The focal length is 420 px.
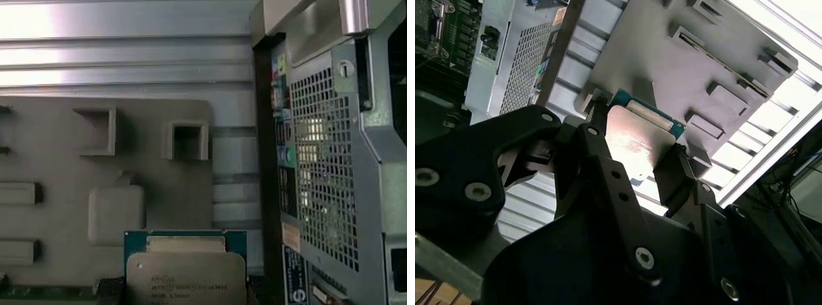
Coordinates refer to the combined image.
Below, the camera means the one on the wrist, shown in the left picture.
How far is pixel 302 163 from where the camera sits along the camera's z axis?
30.1 centimetres

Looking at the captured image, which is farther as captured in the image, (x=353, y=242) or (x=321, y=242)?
(x=321, y=242)

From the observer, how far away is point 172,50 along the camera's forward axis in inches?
14.08

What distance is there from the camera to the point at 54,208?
341 millimetres

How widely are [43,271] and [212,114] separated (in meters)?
0.192

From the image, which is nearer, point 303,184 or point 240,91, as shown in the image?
point 303,184

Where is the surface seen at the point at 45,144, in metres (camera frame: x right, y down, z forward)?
(-0.131, -0.006, 0.339)

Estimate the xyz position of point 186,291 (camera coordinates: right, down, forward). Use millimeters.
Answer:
(-6, 49, 152)

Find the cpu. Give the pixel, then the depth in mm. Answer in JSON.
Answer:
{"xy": [185, 301], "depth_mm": 152}

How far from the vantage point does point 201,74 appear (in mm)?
361

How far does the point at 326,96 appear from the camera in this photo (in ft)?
0.833

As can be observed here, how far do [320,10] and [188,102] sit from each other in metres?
0.136

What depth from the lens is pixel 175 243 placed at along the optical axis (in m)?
0.157

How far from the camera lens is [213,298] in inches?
6.02

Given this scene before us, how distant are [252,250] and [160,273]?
0.226 metres

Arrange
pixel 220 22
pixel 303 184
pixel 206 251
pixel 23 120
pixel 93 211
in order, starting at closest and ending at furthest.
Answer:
1. pixel 206 251
2. pixel 93 211
3. pixel 303 184
4. pixel 23 120
5. pixel 220 22

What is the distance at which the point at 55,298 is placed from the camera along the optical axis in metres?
0.324

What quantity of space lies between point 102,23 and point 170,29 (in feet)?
0.192
